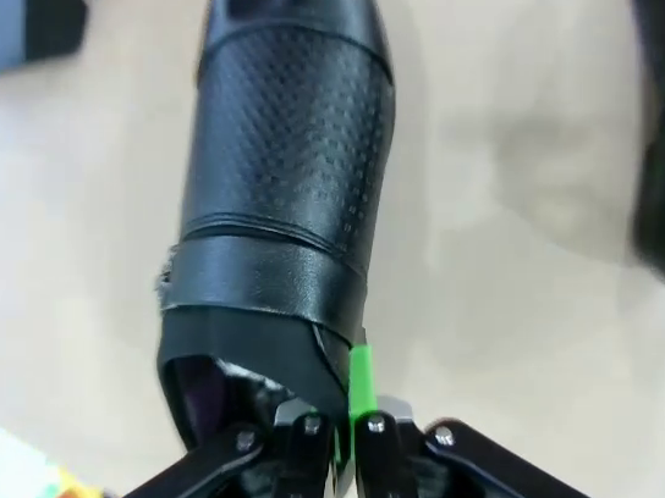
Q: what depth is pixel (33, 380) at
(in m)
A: Close to 0.353 m.
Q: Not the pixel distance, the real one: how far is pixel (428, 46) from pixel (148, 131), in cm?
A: Best guess: 19.0 cm.
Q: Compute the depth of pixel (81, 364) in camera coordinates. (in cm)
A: Looks like 33.1 cm.
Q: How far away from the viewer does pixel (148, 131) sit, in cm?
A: Depth: 27.9 cm.
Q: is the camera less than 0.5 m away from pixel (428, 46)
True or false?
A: True
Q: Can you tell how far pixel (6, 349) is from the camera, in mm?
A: I'd estimate 356 mm.
